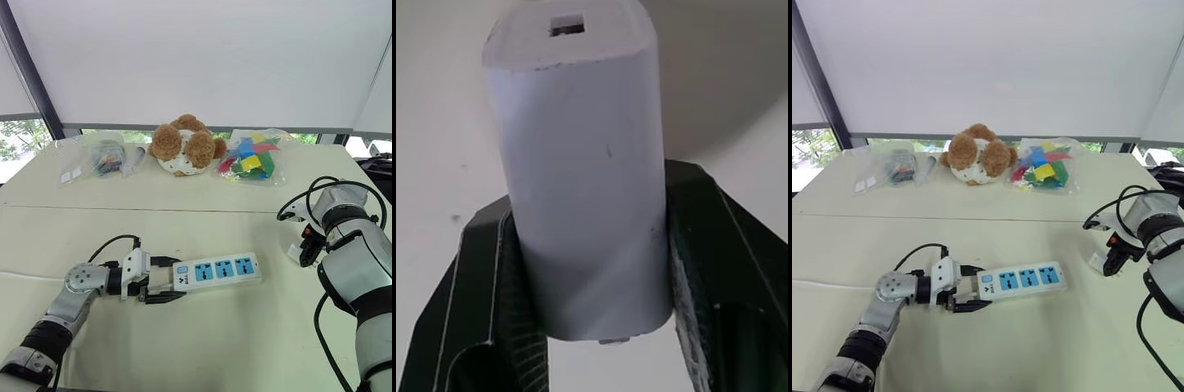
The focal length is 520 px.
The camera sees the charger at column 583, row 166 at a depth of 6.9 centimeters.
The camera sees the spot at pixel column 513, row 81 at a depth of 6.5 centimeters.
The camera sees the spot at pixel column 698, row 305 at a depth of 6.7 centimeters.
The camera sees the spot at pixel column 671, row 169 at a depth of 8.2 centimeters.
